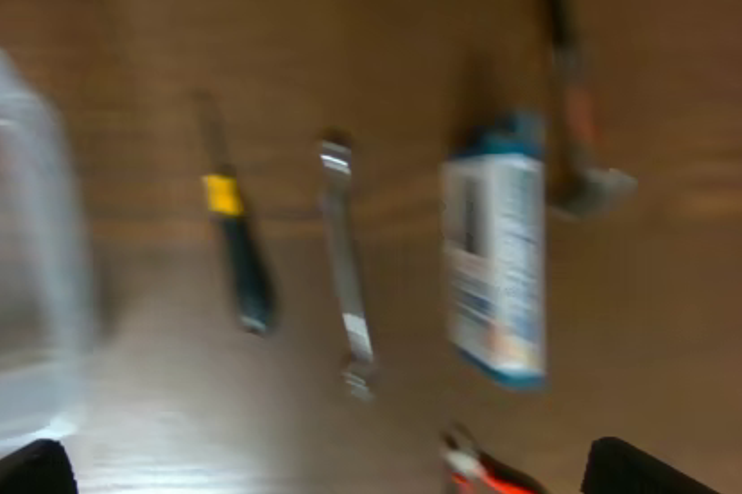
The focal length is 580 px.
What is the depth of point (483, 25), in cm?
36.6
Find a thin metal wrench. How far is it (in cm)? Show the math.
Position in the image: (336, 151)
Endpoints: (331, 138), (360, 397)
Apparent size = sqrt((360 - 331)^2 + (397 - 138)^2) = 261 px
True size: about 17.1 cm
Distance = focal length * true size / apparent size = 580 * 17.1 / 261 = 38.0 cm
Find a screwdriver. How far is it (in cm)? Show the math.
Position in the image: (224, 201)
Endpoints: (197, 94), (264, 333)
Apparent size = sqrt((264 - 197)^2 + (333 - 94)^2) = 248 px
True size: about 15.3 cm
Distance = focal length * true size / apparent size = 580 * 15.3 / 248 = 35.8 cm
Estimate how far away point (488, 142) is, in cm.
30.6
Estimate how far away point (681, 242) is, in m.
0.398
